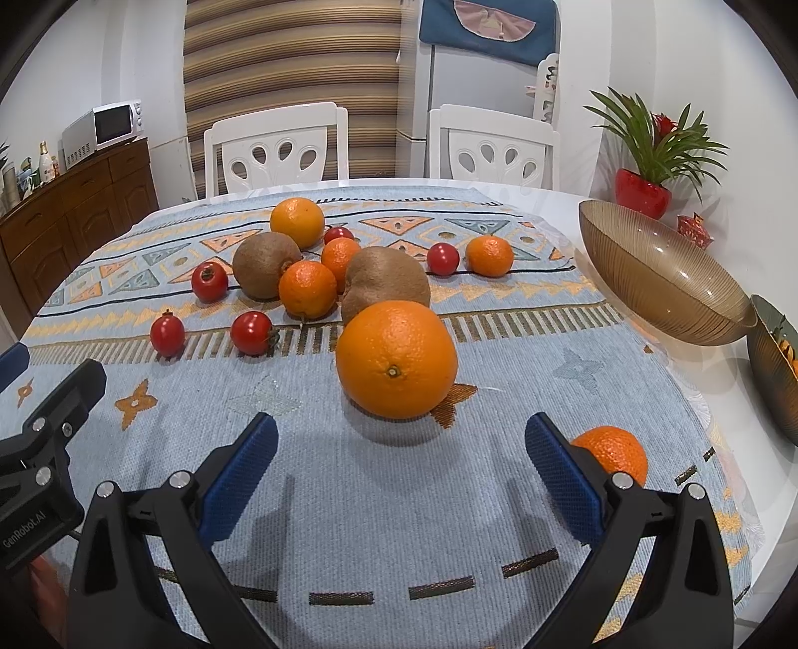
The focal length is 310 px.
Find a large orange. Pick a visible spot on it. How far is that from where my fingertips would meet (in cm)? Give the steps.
Where the fingertips would meet: pixel (402, 415), depth ~ 12.9 cm
Large orange: pixel (394, 352), depth ~ 12.7 cm
Ahead = object depth - fingertip depth = 12.7 - 12.9 = -0.2 cm
Right of the fingertips ~ -0.3 cm
Down from the fingertips ~ -2.7 cm
Distance = sqrt(ahead**2 + right**2 + down**2) = sqrt((-0.2)**2 + (-0.3)**2 + (-2.7)**2) = 2.7 cm
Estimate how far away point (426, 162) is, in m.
1.069
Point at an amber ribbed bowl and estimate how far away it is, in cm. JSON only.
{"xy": [661, 282], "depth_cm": 18.4}
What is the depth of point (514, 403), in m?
0.165
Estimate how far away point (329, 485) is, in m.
0.127
